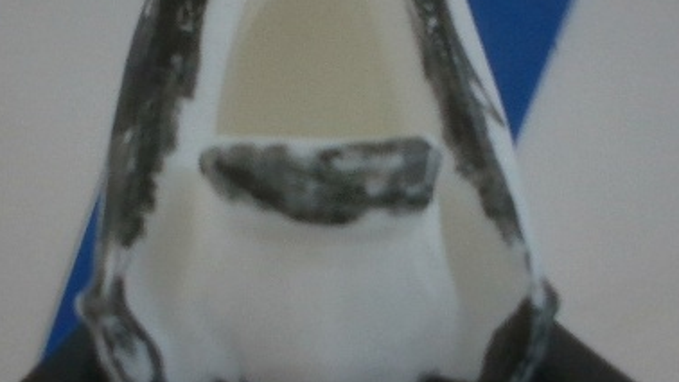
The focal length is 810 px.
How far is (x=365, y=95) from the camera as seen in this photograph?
130 millimetres

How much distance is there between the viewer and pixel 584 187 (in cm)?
22.4

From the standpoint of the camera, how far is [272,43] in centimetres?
13.8

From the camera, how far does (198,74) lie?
137 mm

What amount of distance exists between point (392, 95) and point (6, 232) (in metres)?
0.14

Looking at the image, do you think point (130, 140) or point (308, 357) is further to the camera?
point (130, 140)

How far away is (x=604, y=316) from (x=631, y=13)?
3.23 inches

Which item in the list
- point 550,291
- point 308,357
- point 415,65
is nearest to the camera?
point 308,357

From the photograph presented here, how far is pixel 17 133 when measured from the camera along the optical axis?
0.737 ft

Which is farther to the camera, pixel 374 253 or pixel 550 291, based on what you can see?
pixel 550 291

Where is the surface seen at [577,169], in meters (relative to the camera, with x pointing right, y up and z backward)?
(0.064, 0.006, -0.224)

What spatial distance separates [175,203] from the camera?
10.5 cm

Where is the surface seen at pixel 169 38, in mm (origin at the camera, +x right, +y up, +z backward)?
(-36, 33, -171)

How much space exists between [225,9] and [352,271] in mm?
69

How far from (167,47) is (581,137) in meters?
0.12

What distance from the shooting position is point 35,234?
22.5cm

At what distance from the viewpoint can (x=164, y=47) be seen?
17.2 cm
